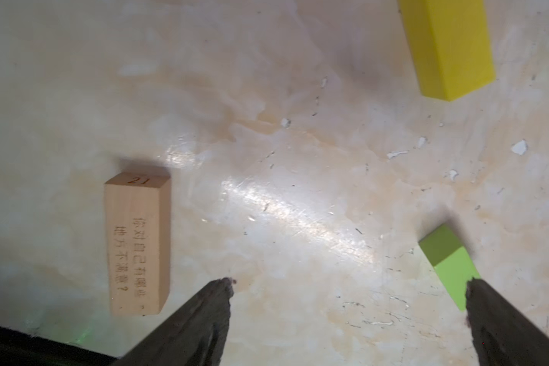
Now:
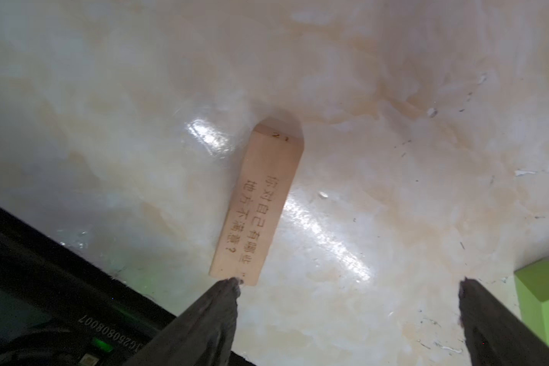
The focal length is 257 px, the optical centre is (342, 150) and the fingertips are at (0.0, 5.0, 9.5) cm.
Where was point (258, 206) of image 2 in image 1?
[134, 246]
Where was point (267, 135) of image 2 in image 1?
[120, 184]
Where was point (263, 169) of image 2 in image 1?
[127, 214]
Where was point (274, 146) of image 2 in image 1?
[129, 192]
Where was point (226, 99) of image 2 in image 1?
[84, 158]
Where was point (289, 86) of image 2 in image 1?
[139, 133]
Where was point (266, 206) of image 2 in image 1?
[142, 244]
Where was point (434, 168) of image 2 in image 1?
[306, 171]
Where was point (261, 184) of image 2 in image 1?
[130, 227]
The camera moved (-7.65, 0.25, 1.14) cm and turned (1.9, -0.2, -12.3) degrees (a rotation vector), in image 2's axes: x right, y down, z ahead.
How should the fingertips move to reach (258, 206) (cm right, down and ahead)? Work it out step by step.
Same point in image 1: (134, 246)
Lens distortion: small
With the camera's turn undone = (134, 246) rotated by (-1.9, 0.2, 12.3) degrees = (117, 208)
Shift in x = 117 - 258 = -141 px
Pixels from centre = 117 - 342 = -225 px
Depth = (focal length * move right - pixels from centre * move ahead) / shift = (257 * (-7.65) - (-225) * 1.14) / (-141) = (-1966.05 - (-256.5)) / (-141) = -1709.55 / (-141) = 12.1 cm
Right of the camera = (x - centre x) * depth / focal length = (258 - 342) * 12.1 / 257 = -4.0 cm
Down from the camera = (y - centre y) * depth / focal length = (206 - 150) * 12.1 / 257 = 2.6 cm
From the fingertips = (right, down, depth) - fingertips = (-4.0, 2.6, 12.1) - (0.0, 5.0, 9.5) = (-4.0, -2.4, 2.6) cm
Is that point where the fingertips would close? no
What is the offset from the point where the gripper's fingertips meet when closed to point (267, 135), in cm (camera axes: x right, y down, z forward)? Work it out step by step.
Same point in image 1: (120, 184)
Lens distortion: small
With the camera's turn undone = (120, 184) rotated by (-1.9, 0.2, 12.3) degrees = (118, 144)
Shift in x = 118 - 267 = -149 px
Pixels from centre = 118 - 342 = -224 px
Depth = (focal length * move right - pixels from centre * move ahead) / shift = (257 * (-7.65) - (-224) * 1.14) / (-149) = (-1966.05 - (-255.36)) / (-149) = -1710.69 / (-149) = 11.5 cm
Right of the camera = (x - centre x) * depth / focal length = (267 - 342) * 11.5 / 257 = -3.4 cm
Down from the camera = (y - centre y) * depth / focal length = (135 - 150) * 11.5 / 257 = -0.7 cm
From the fingertips = (right, down, depth) - fingertips = (-3.4, -0.7, 11.5) - (0.0, 5.0, 9.5) = (-3.4, -5.7, 2.0) cm
Is that point where the fingertips would close? no
